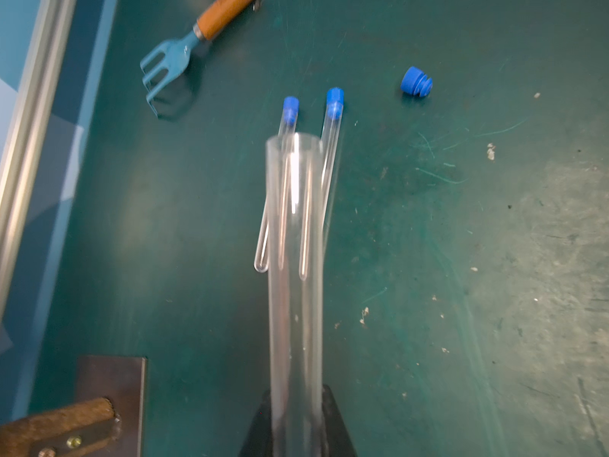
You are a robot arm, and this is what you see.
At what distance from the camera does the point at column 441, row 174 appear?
197 mm

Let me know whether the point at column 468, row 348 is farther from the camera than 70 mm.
yes

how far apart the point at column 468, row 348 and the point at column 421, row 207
94 mm

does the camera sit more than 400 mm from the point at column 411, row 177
no

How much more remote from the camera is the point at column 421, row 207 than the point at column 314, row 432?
129 mm

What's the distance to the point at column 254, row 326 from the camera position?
230 mm

